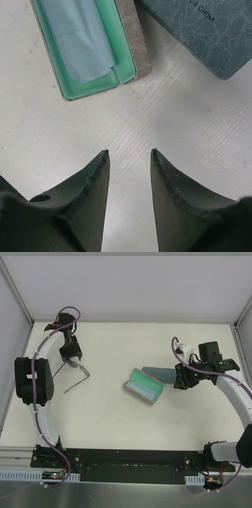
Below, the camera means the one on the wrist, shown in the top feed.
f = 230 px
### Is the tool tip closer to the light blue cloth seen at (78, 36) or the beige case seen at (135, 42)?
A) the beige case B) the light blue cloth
A)

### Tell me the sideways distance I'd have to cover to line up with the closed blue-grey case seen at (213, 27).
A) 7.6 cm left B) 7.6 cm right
B)

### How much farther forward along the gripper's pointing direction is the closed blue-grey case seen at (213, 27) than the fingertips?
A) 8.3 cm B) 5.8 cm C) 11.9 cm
C)

